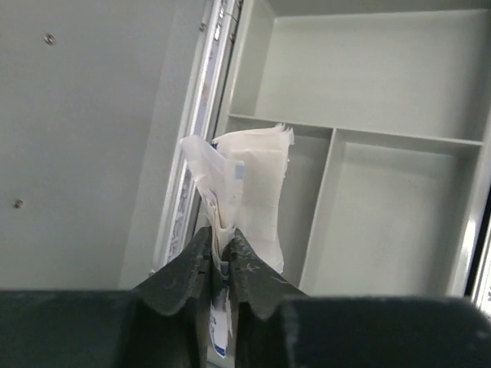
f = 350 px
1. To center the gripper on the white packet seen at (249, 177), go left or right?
Right
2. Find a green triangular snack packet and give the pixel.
This image doesn't seem to have a green triangular snack packet in it.
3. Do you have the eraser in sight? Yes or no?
No
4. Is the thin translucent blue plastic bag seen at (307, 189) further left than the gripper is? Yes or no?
I can't see the thin translucent blue plastic bag here.
